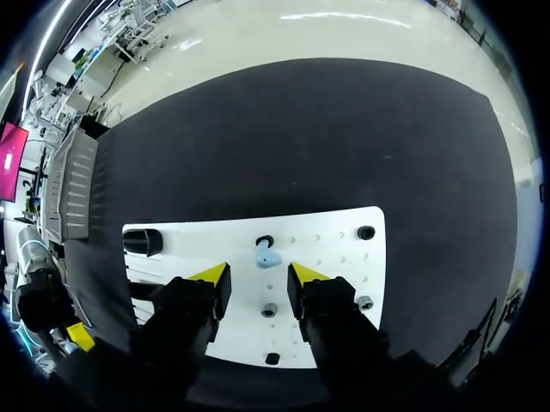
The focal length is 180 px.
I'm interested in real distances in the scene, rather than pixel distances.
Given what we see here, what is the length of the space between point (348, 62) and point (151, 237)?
0.944 ft

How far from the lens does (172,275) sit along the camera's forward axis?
164 mm

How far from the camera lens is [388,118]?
13.5 cm

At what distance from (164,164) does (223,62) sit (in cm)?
163.1

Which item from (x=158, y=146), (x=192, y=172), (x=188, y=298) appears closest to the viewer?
(x=188, y=298)

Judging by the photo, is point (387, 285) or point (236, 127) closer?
point (387, 285)

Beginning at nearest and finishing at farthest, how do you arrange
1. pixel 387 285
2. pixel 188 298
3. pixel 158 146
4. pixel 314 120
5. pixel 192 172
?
pixel 188 298
pixel 387 285
pixel 314 120
pixel 192 172
pixel 158 146

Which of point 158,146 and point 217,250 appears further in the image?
point 158,146

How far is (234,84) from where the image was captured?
0.605 ft

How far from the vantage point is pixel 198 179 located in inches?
6.88

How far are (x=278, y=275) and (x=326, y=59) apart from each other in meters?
0.24

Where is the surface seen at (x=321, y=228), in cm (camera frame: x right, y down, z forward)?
(4.4, 2.2, 13.6)

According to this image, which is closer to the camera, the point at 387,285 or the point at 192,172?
the point at 387,285

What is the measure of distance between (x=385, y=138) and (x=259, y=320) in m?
0.20

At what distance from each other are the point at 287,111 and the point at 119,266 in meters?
0.31

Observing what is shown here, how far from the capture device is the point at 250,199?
158 millimetres

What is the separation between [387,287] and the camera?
118 mm

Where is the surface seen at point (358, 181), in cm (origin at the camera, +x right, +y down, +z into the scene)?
(7.8, -1.6, 13.7)

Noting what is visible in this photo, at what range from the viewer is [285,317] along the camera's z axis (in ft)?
0.43

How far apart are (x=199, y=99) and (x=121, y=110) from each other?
2.56 m

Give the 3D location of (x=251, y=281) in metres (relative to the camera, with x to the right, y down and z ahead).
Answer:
(-0.011, 0.070, 0.144)

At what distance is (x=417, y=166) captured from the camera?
12.3cm

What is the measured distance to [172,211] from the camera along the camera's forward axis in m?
0.18
